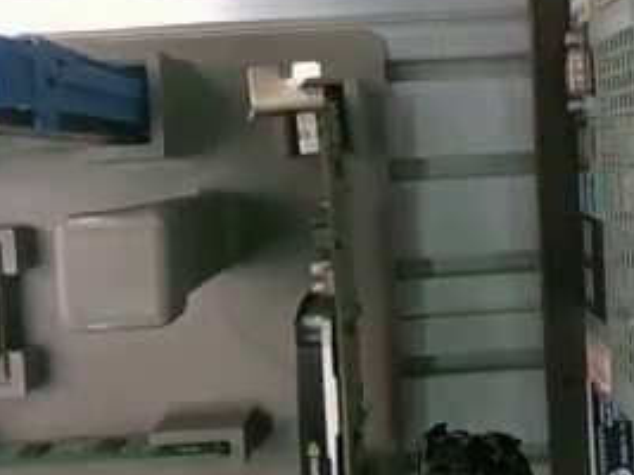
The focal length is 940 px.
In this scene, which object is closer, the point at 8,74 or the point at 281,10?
the point at 8,74

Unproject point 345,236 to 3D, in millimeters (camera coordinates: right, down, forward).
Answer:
(10, -1, 326)

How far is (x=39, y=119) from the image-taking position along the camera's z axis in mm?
250

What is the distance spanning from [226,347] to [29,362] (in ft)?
0.248

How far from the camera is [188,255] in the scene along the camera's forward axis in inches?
10.70

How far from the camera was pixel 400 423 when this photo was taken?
38.0 centimetres

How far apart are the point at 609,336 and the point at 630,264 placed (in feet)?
0.145

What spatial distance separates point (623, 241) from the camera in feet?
0.956

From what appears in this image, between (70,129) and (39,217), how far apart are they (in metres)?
0.115

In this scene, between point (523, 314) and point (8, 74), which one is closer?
point (8, 74)

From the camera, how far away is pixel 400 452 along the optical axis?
0.380m

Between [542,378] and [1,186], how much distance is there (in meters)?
0.228

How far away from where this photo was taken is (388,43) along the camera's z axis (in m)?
0.371

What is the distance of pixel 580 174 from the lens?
0.347 meters

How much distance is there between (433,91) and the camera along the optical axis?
1.218 feet

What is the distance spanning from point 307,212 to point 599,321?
12.1 centimetres

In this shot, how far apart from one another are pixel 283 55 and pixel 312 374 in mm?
133

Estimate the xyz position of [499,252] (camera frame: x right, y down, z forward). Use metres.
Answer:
(0.074, 0.006, 0.374)

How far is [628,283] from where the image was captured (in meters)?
0.288

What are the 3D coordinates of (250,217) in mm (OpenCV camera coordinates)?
(-25, -8, 376)
